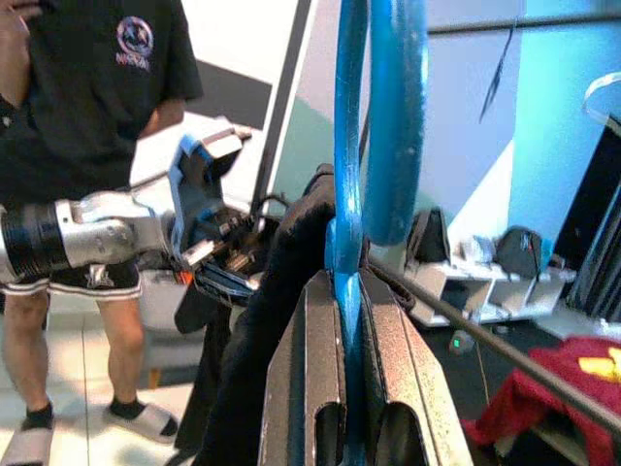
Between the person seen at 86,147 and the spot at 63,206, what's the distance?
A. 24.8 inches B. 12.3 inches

A.

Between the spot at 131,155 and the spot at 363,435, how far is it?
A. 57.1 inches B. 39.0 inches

B.

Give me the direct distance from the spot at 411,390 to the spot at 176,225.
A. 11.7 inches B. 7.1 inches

A.

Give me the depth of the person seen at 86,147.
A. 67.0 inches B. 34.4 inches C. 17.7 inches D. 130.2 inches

B.

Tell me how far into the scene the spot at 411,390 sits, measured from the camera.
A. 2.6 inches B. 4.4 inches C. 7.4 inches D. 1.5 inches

A.

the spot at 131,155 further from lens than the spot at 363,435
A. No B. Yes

B.

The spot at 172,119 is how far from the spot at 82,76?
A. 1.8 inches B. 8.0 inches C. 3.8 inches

B.

